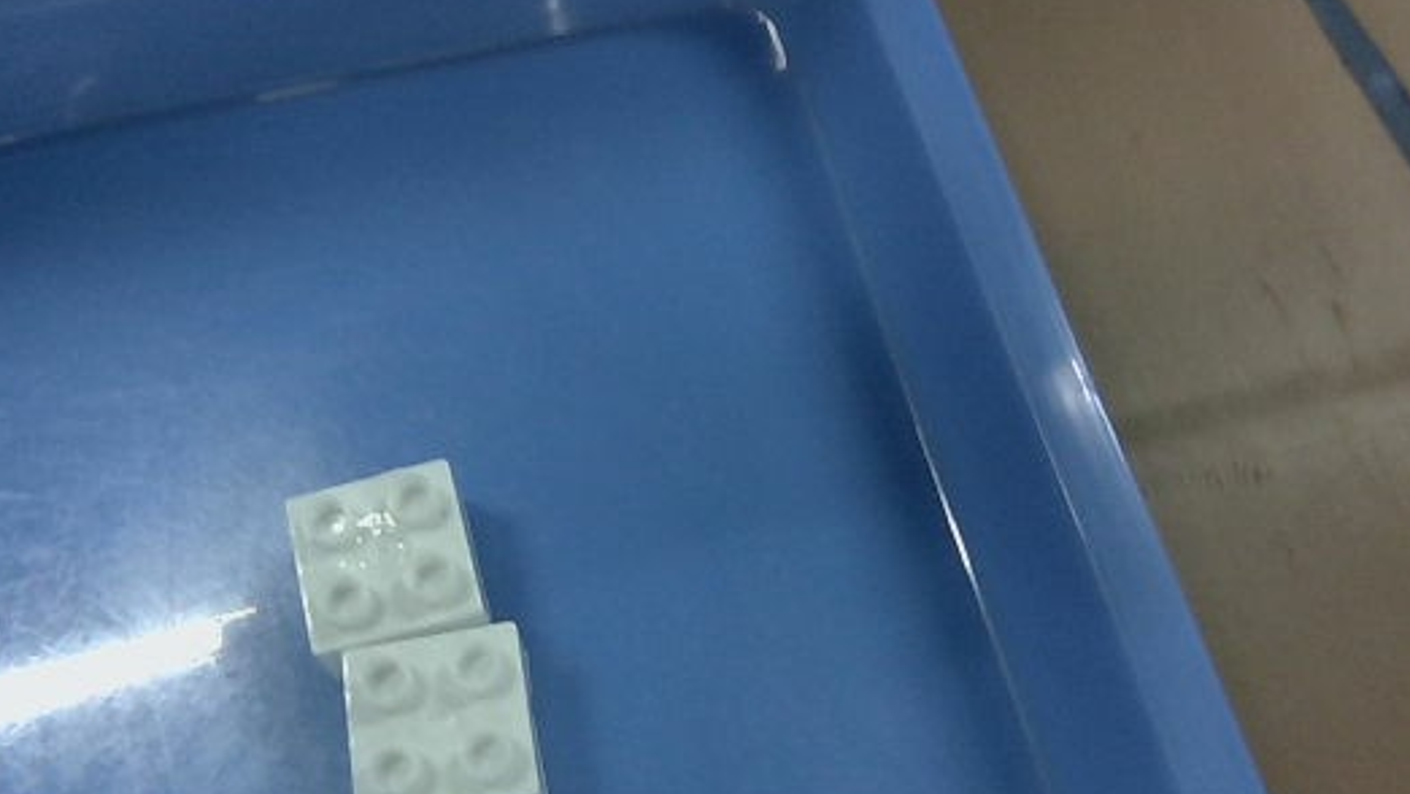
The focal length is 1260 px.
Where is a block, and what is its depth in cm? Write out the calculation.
Position in the image: (441, 719)
Opposite edges: (349, 747), (530, 717)
Size in pixels = √((530 − 349)² + (747 − 717)²) = 183 px
Real size ≈ 3.2 cm
Distance from the camera = focal length × real size ÷ size in pixels = 1260 × 3.2 ÷ 183 = 22.0 cm
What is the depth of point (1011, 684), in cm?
23.8
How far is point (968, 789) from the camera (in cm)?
23.2
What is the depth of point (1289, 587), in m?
0.248
